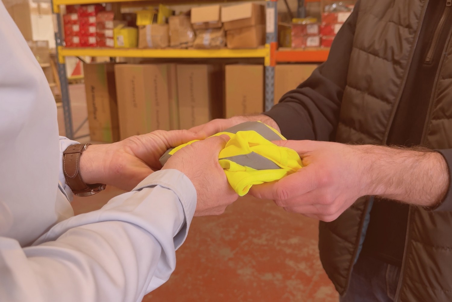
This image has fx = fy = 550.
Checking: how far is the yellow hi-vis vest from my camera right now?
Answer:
77.3cm
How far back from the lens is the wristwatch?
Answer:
82.4cm
